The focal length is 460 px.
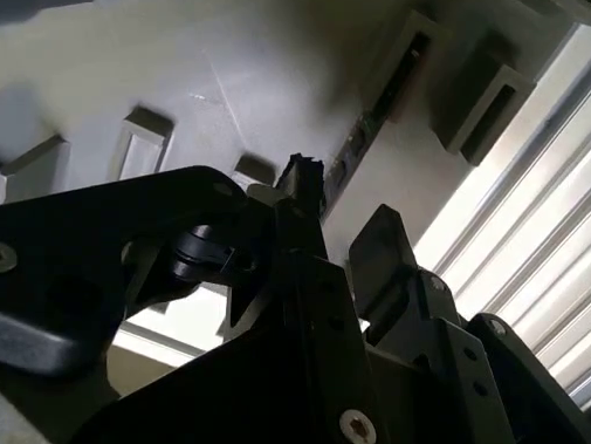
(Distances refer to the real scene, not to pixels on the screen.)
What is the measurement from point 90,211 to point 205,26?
4.53 inches

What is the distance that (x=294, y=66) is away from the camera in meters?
0.179

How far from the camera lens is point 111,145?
0.201 m

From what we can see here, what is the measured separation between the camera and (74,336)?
6.3 centimetres

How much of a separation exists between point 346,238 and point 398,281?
9.5 centimetres

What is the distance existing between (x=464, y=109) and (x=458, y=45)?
0.024 m

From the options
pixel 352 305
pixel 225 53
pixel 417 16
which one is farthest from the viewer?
pixel 225 53

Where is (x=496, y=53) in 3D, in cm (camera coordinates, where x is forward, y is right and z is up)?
(17.3, 7.7, 6.5)

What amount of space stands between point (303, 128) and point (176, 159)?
2.23 inches

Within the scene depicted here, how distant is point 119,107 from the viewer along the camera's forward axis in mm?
192

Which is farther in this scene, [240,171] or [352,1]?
[240,171]

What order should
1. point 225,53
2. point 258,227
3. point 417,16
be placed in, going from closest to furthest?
point 258,227 → point 417,16 → point 225,53

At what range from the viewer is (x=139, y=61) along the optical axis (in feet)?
0.599

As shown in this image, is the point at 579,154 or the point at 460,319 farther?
the point at 579,154

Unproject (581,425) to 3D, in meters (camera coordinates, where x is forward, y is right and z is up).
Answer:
(0.085, 0.055, -0.040)

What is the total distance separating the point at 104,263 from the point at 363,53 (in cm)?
13.5

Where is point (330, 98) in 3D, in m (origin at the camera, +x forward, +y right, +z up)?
(0.185, 0.014, 0.049)

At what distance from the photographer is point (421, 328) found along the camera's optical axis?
0.101 meters

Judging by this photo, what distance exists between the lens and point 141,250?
0.287 ft

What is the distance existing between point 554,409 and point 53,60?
0.202m

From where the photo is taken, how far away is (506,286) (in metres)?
0.233

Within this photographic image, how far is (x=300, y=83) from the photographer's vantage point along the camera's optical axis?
7.19 inches

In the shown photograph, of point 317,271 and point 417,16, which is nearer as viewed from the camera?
point 317,271
